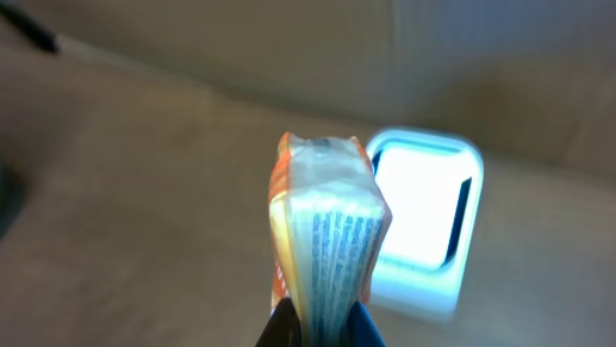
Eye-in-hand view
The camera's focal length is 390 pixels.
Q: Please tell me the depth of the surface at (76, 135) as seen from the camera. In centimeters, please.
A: 52.1 cm.
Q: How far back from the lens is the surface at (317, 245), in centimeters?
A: 7.9 cm.
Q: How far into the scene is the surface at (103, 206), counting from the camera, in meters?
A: 0.453 m.
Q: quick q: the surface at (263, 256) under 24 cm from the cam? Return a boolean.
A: False
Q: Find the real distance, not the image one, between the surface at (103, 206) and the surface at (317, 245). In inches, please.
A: 17.4 in.
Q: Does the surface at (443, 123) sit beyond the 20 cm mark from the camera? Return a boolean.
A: True
